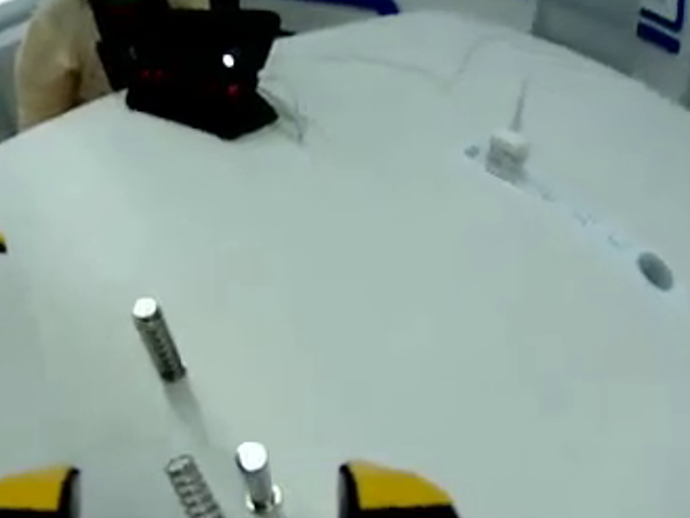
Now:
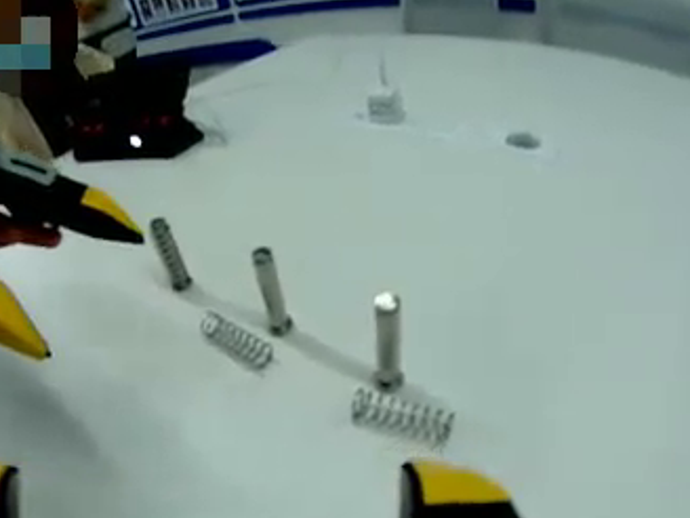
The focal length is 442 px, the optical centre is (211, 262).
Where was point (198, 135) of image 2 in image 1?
[271, 116]
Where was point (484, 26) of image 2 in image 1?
[619, 51]
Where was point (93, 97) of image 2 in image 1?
[158, 40]
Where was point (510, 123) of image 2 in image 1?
[644, 233]
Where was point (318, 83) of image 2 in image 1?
[433, 79]
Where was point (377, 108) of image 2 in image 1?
[498, 156]
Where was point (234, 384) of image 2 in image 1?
out of view
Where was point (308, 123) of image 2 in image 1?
[408, 140]
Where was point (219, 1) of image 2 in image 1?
out of view
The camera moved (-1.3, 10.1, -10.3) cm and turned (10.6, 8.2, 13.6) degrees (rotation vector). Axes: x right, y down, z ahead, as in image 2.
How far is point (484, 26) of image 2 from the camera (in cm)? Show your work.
Match in image 1: (619, 51)
Lens distortion: too large to triangulate
Estimated depth ~ 136.0 cm
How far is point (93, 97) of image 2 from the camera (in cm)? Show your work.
Match in image 1: (158, 40)
Lens distortion: too large to triangulate
Estimated depth ~ 66.4 cm
